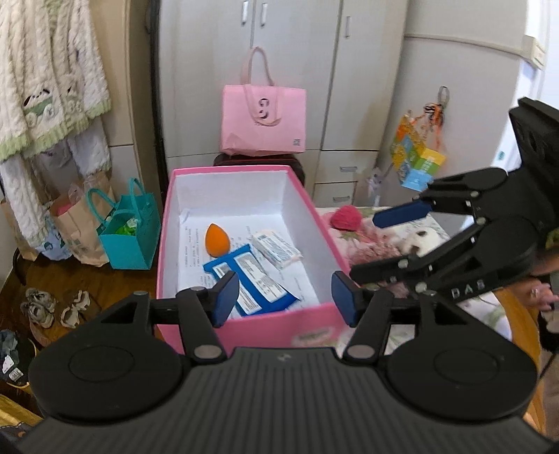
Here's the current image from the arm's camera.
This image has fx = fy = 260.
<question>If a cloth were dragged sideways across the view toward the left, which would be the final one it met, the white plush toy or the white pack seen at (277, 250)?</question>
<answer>The white pack</answer>
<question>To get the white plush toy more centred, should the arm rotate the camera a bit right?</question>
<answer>Yes</answer>
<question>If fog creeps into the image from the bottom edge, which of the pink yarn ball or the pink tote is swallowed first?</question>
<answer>The pink yarn ball</answer>
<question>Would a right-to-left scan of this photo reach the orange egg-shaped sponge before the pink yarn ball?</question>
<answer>No</answer>
